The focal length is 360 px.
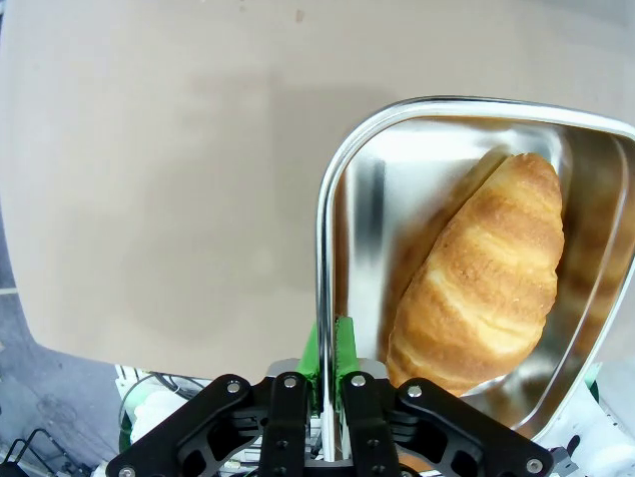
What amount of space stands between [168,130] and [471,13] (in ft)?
1.061

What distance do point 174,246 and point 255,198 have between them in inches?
4.03

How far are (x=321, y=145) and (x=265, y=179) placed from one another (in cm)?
6.2

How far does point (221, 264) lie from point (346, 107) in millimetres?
201

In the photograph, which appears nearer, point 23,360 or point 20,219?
point 20,219

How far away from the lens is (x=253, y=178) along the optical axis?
34.3 cm

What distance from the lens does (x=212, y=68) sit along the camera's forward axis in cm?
30.7

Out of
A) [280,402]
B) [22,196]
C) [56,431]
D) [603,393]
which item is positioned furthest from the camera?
[56,431]

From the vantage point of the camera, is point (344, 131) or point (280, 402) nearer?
point (280, 402)

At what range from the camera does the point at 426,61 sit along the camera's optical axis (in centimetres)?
31.0

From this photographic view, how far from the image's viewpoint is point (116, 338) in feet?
1.313

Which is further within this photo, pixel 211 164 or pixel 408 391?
pixel 211 164

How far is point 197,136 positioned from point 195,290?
0.164 metres

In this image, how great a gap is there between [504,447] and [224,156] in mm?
324

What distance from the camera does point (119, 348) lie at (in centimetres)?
40.5

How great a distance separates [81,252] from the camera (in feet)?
1.188

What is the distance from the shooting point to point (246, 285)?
38.0 cm

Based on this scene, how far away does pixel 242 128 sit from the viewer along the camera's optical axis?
0.327 meters

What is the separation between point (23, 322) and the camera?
4.633ft

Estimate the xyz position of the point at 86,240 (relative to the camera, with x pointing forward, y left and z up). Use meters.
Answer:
(0.358, 0.264, -0.001)

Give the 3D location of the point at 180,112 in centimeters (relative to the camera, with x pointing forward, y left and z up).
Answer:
(32.0, 13.2, 12.1)

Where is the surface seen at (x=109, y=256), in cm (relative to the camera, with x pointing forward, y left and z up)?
(36.4, 23.5, -1.9)

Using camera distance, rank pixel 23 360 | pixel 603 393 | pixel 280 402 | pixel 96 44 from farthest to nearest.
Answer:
pixel 23 360 > pixel 603 393 > pixel 96 44 > pixel 280 402
